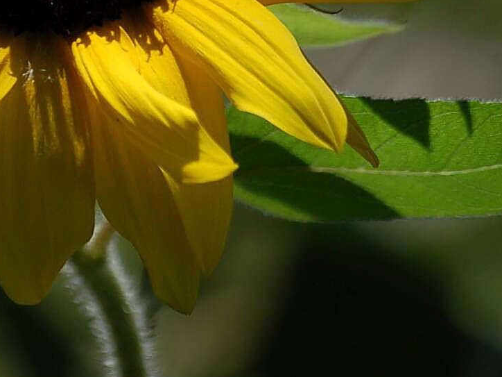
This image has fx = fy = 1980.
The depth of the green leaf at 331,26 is 0.226 metres.
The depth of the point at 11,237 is 0.210 metres.
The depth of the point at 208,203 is 0.207 metres.
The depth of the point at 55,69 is 0.225 metres.
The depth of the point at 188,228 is 0.208 metres.
